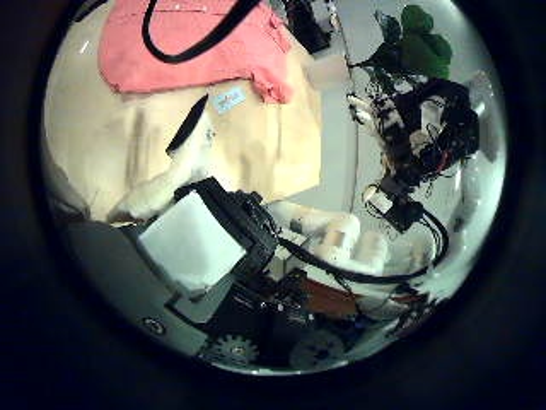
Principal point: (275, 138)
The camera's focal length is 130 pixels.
Input: The surface at (319,152) — depth? Use millimeters. Roughly is fine. Leave out the unit.
Output: 724
Input: The surface at (255,31) — depth? Use millimeters. Roughly is fine. Leave out the unit.
Output: 366
Input: The surface at (203,89) — depth? Use millimeters. Roughly is fine. Leave out the unit.
Output: 257
Input: The surface at (336,166) — depth? Use millimeters. Roughly is fine. Leave out the unit.
Output: 1052
Input: The surface at (263,142) — depth? Use millimeters. Roughly is fine. Leave out the unit.
Output: 395
Input: The surface at (338,55) — depth? Use millimeters. Roughly is fine. Leave out the unit.
Output: 519
Input: Depth of the surface at (362,87) from the viewer? Use millimeters. Roughly is fine. Leave out the unit.
Output: 953
Input: How far do you reckon the surface at (255,31) is from the surface at (336,166)? Use millimeters. Roughly is fine. Leave out the unit.
Output: 1109
